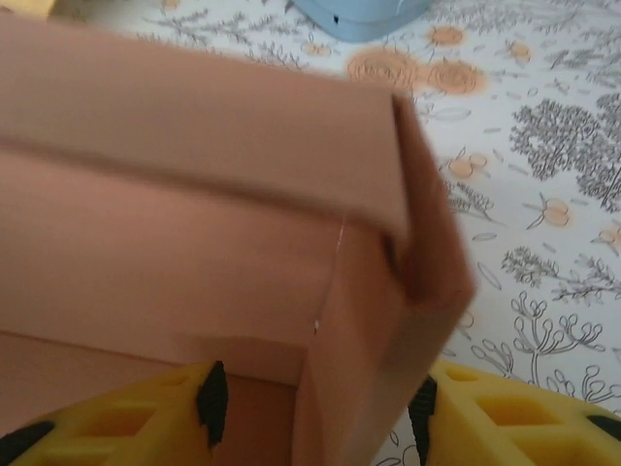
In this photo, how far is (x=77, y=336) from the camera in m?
0.12

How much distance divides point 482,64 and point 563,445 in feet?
0.73

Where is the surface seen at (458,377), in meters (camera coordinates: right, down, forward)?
(0.030, 0.030, 0.079)

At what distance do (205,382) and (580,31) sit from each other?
300 millimetres

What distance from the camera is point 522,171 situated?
0.611ft

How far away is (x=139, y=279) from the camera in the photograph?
0.303 ft

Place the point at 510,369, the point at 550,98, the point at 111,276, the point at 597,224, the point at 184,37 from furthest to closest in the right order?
the point at 184,37, the point at 550,98, the point at 597,224, the point at 510,369, the point at 111,276

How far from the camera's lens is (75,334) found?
114 millimetres

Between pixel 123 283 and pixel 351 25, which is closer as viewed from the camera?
pixel 123 283

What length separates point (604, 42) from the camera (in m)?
0.24

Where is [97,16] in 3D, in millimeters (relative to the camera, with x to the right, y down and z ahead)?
(-142, -141, 246)

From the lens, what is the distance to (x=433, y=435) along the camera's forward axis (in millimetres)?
77

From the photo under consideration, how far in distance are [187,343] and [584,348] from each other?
14.7 centimetres

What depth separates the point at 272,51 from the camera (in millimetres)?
229

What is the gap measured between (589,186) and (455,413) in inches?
6.63

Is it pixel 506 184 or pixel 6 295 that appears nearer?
pixel 6 295

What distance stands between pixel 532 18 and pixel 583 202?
0.15 m

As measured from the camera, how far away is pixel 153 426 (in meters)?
0.06

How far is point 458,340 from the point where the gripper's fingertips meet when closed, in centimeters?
7.7

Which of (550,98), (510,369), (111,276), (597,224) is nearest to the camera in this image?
(111,276)

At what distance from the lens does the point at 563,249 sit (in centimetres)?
16.6

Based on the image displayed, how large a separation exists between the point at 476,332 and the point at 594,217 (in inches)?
3.33

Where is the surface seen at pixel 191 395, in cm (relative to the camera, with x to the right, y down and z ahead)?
(-2.3, 3.1, 7.1)

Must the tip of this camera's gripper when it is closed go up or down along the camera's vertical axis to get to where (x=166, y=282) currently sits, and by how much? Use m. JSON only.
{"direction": "up", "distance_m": 0.023}

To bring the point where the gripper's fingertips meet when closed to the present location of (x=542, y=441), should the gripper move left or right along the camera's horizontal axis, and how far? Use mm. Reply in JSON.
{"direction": "right", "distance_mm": 34}

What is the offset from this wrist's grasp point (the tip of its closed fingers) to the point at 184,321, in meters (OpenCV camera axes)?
(-0.037, -0.011, 0.011)
